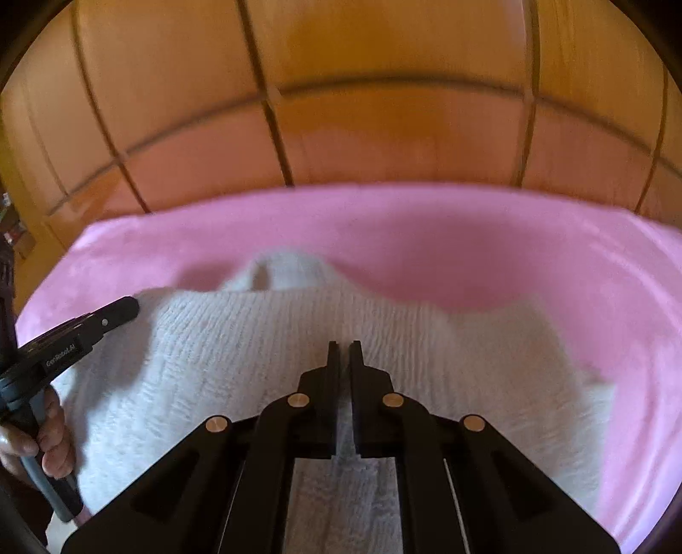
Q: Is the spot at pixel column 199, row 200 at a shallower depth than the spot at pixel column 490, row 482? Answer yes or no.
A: no
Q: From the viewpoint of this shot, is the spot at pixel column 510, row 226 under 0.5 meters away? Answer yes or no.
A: yes
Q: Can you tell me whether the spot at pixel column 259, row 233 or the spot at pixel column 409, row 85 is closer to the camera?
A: the spot at pixel column 409, row 85
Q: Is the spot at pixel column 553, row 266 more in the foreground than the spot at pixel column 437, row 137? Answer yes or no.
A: yes
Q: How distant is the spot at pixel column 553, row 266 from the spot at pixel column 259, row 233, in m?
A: 0.387 meters
